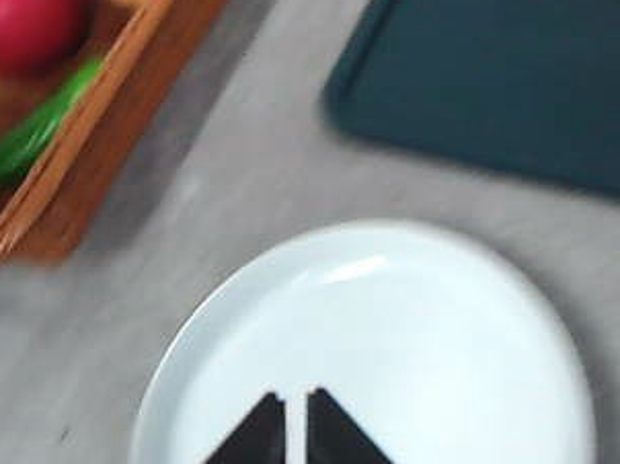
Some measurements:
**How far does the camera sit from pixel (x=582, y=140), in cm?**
38.8 cm

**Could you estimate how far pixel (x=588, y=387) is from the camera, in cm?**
34.4 cm

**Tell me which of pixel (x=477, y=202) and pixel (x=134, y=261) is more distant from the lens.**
pixel (x=134, y=261)

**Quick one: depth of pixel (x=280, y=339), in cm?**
40.3 cm

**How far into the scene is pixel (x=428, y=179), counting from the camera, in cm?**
41.7 cm

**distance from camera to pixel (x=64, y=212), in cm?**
46.7 cm

